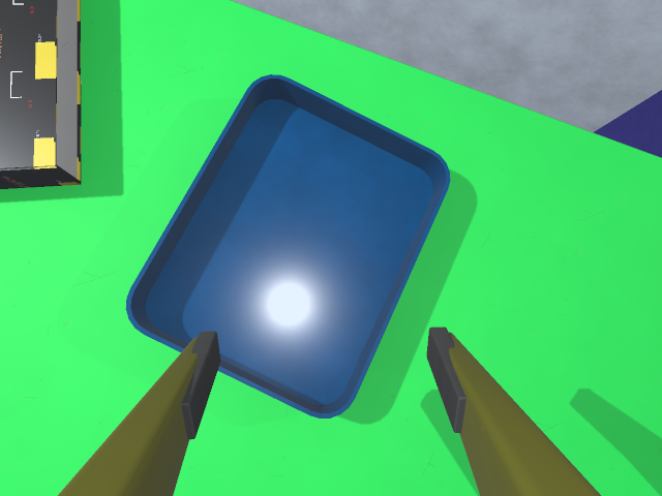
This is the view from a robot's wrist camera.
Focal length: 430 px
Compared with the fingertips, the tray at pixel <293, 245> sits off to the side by 2 cm to the left.
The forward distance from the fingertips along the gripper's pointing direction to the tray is 13 cm.
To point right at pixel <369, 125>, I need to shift 3 cm to the right and 6 cm up.
